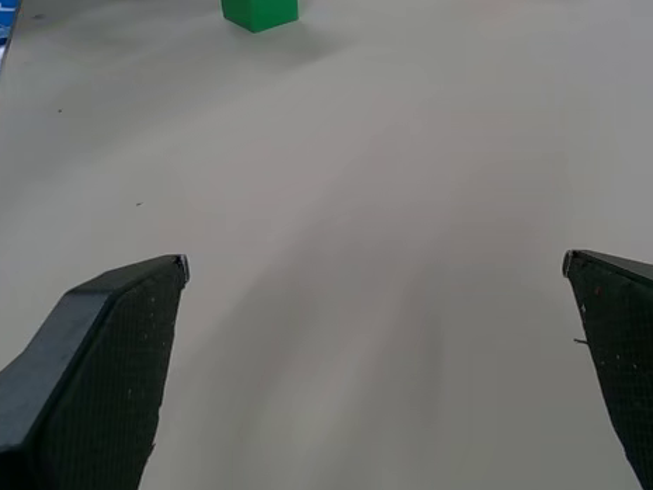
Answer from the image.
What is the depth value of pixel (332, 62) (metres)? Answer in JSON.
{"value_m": 0.278}
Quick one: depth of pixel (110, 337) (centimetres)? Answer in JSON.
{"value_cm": 7.2}
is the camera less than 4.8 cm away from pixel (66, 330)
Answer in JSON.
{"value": false}
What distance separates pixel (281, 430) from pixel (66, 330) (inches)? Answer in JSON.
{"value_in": 3.1}
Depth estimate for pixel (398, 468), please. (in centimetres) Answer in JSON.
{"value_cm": 13.0}
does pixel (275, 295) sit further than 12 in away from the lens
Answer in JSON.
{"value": false}
